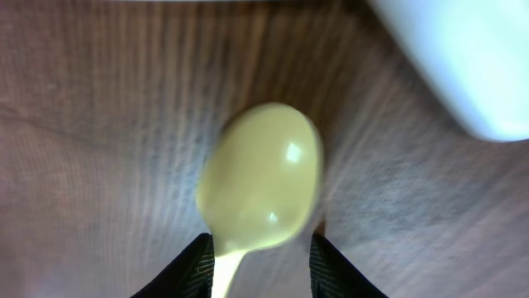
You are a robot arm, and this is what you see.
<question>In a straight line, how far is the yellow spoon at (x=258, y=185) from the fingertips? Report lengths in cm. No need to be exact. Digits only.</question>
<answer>3</answer>
